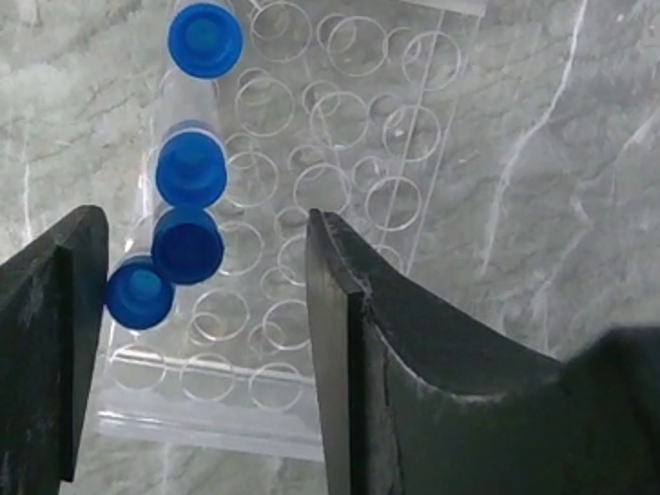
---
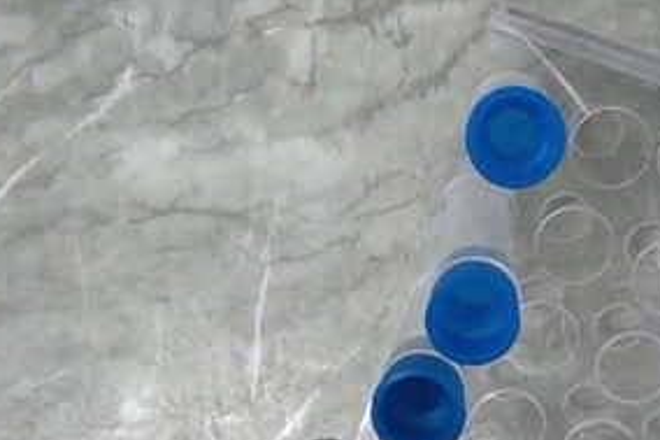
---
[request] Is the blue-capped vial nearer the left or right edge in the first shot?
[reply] left
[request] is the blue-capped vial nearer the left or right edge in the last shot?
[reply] right
